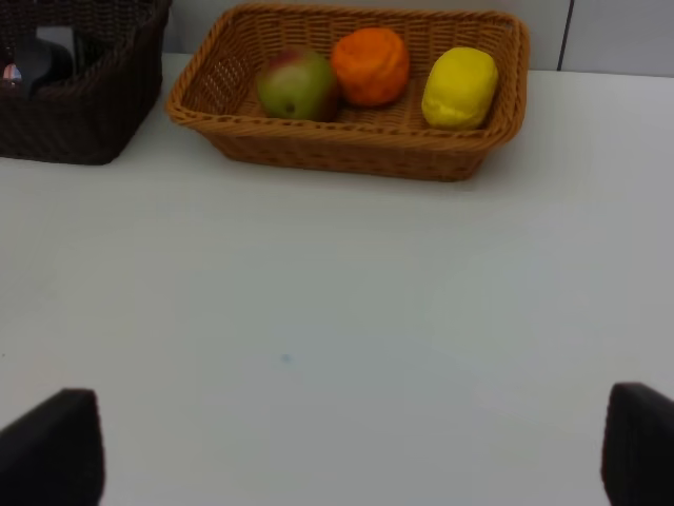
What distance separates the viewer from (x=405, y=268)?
0.489 m

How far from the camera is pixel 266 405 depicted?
1.379 feet

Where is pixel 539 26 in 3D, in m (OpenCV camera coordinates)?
(0.197, -0.222, 0.618)

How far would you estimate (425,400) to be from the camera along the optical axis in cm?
41.2

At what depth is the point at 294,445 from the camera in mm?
399

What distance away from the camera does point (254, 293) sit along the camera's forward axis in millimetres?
485

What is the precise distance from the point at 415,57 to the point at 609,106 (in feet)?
0.618

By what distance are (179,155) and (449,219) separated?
266 mm

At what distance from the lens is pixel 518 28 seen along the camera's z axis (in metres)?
0.581

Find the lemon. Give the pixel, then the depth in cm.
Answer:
(460, 86), 52.6 cm

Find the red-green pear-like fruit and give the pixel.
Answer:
[297,84]

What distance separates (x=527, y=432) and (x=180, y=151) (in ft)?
1.327

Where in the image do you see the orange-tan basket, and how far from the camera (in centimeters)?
[348, 147], 51.8 centimeters

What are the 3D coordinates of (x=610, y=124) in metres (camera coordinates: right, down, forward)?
(0.249, -0.120, 0.582)

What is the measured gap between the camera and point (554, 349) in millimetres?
428

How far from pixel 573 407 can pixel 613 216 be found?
0.178 meters

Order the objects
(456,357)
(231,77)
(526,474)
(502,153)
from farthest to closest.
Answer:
1. (231,77)
2. (502,153)
3. (456,357)
4. (526,474)

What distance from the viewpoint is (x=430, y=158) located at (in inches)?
20.26

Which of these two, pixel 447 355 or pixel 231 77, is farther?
pixel 231 77

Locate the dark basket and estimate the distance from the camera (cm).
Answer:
[84,117], 53.8 cm

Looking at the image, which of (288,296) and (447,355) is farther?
(288,296)
